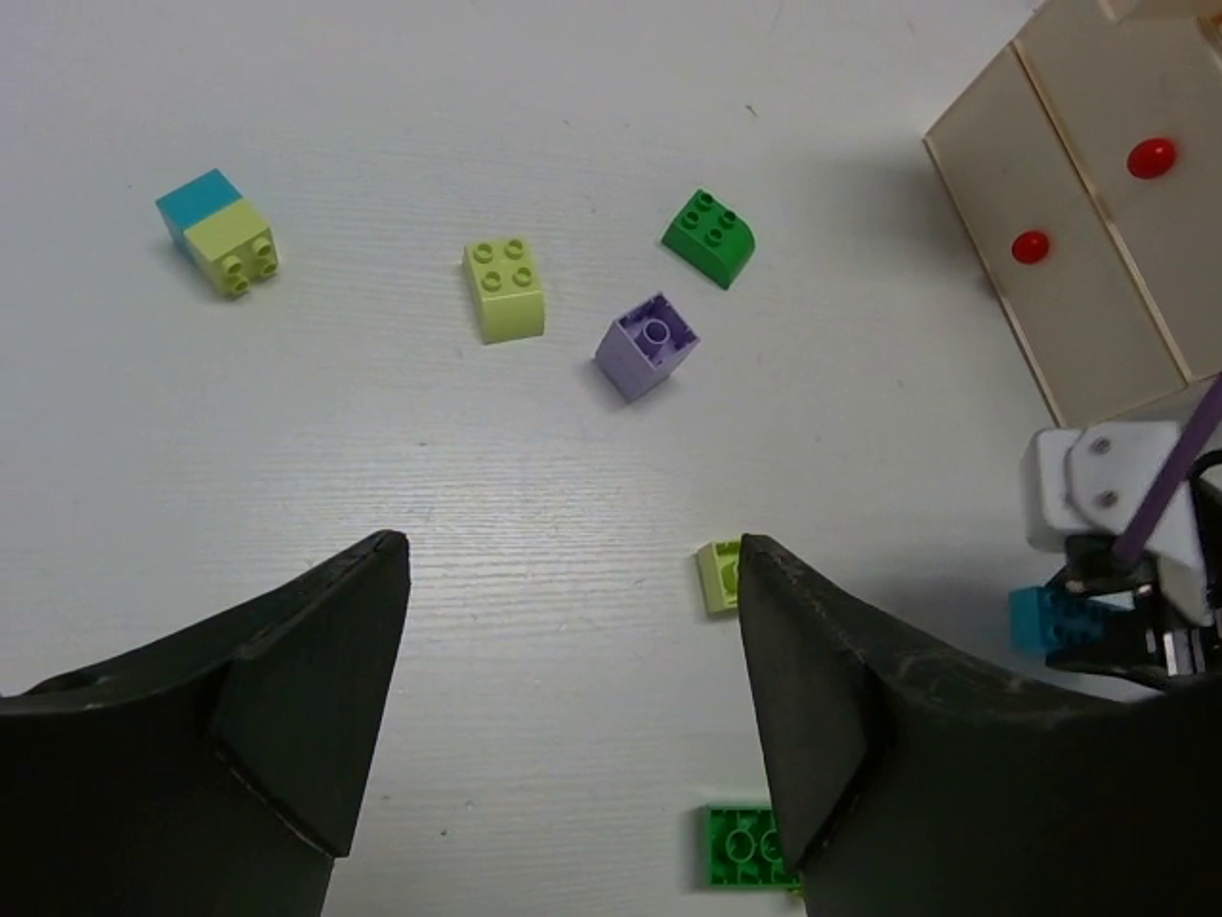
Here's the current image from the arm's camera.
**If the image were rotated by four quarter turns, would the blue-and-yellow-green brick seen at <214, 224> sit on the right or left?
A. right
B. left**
B

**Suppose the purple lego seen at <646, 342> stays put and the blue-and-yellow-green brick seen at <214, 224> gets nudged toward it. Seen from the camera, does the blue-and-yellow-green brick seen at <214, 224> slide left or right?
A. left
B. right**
B

